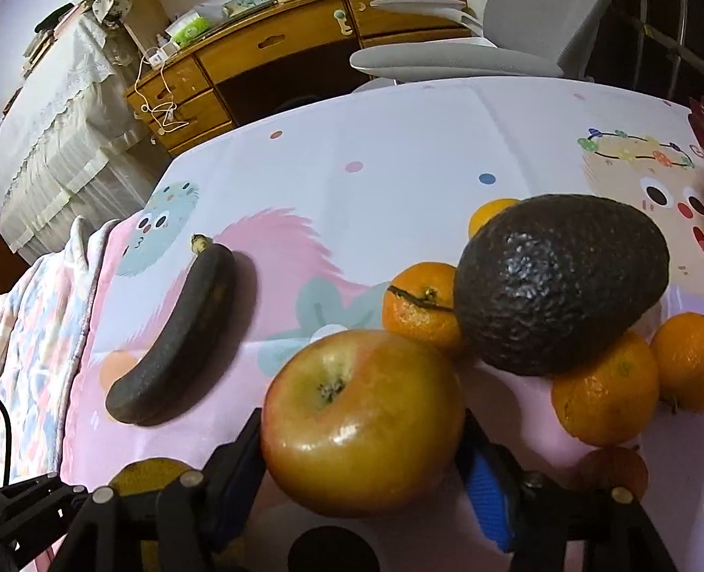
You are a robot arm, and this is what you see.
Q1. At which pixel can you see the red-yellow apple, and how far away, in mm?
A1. <360, 418>, 75 mm

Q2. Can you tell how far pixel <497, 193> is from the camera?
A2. 175 mm

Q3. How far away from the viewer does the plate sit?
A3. I can't answer that: there isn't a plate in the photo.

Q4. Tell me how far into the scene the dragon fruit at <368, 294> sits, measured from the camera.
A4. This image doesn't seem to have a dragon fruit in it.

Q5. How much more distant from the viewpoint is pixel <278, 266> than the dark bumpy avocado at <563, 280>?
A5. 117 mm

